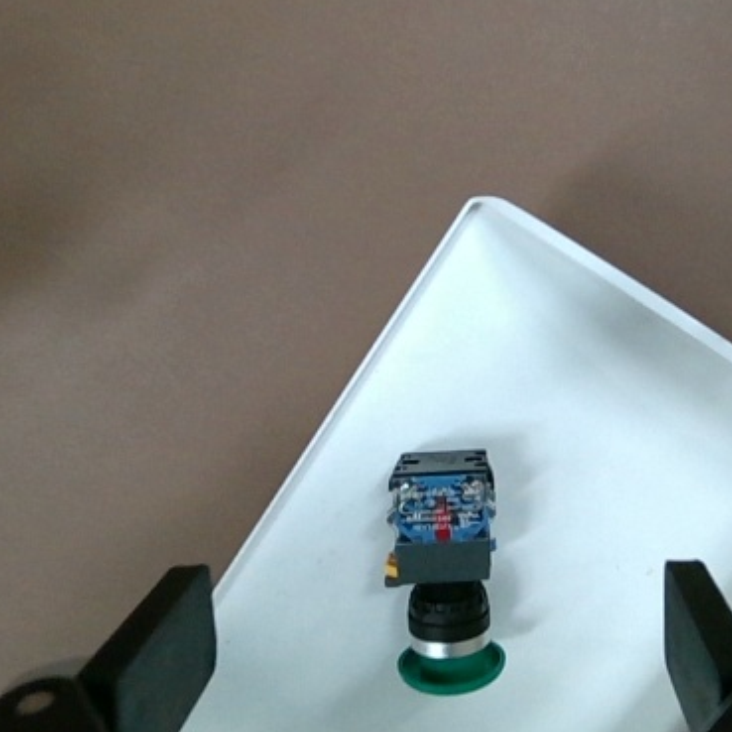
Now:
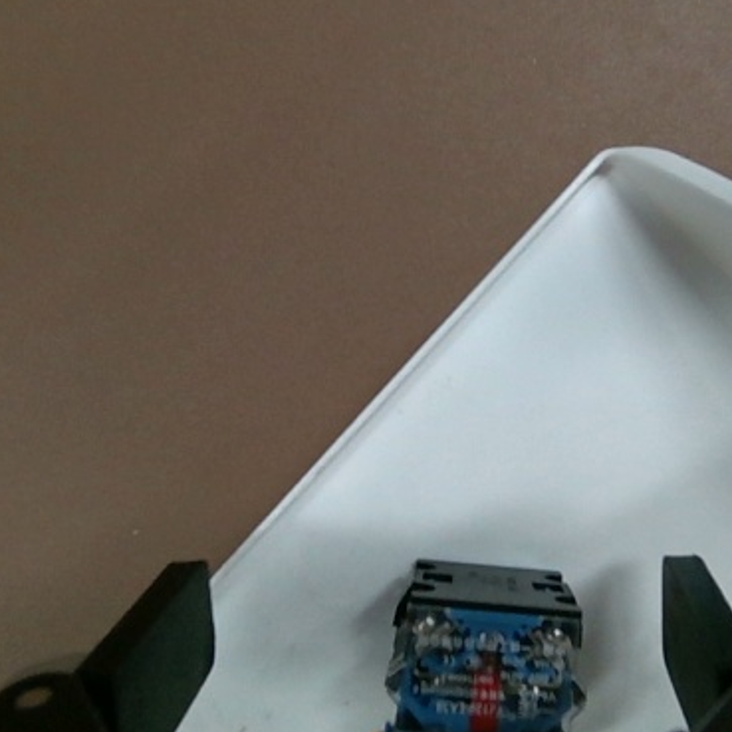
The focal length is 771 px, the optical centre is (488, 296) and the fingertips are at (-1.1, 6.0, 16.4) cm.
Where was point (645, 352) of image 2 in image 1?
[516, 312]
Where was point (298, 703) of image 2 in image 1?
[347, 542]
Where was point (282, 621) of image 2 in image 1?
[330, 500]
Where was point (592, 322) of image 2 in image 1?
[481, 299]
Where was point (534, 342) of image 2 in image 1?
[448, 317]
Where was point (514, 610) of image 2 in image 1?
[451, 473]
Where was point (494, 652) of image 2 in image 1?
[441, 496]
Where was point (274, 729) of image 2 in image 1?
[337, 558]
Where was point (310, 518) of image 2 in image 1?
[336, 440]
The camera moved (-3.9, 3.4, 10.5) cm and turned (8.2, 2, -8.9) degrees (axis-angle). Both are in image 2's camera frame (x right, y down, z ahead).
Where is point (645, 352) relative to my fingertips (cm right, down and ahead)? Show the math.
Same point in image 1: (516, 312)
Lens distortion: small
Without the rotation = (516, 312) rotated by (-8.2, -2, 8.9) degrees = (478, 425)
Parallax in x = 478 − 645 = -167 px
Pixels from centre = 478 − 488 = -10 px
Depth = (focal length × move right − pixels from centre × move ahead) / parallax = (771 × (-3.9) − (-10) × 10.5) / (-167) = (-3006.9 − (-105)) / (-167) = -2901.9 / (-167) = 17.4 cm
Right of the camera = (x − centre x) × depth / focal length = (645 − 488) × 17.4 / 771 = 3.5 cm
Down from the camera = (y − centre y) × depth / focal length = (352 − 296) × 17.4 / 771 = 1.3 cm
Offset = (right, down, depth) − fingertips = (3.5, 1.3, 17.4) − (-1.1, 6.0, 16.4) = (4.6, -4.7, 1.0) cm
Would the fingertips close on that exact spot? no
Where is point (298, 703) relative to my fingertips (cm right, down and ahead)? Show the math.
Same point in image 1: (347, 542)
Lens distortion: small
Without the rotation = (347, 542) rotated by (-8.2, -2, 8.9) degrees = (262, 643)
Parallax in y = 643 − 703 = -60 px
Pixels from centre = 643 − 296 = 347 px
Depth = (focal length × move down − pixels from centre × move ahead) / parallax = (771 × 3.4 − 347 × 10.5) / (-60) = (2621.4 − 3643.5) / (-60) = -1022.1 / (-60) = 17.0 cm
Right of the camera = (x − centre x) × depth / focal length = (298 − 488) × 17.0 / 771 = -4.2 cm
Down from the camera = (y − centre y) × depth / focal length = (703 − 296) × 17.0 / 771 = 9.0 cm
Offset = (right, down, depth) − fingertips = (-4.2, 9.0, 17.0) − (-1.1, 6.0, 16.4) = (-3.1, 3.0, 0.6) cm
Would the fingertips close on that exact spot? no
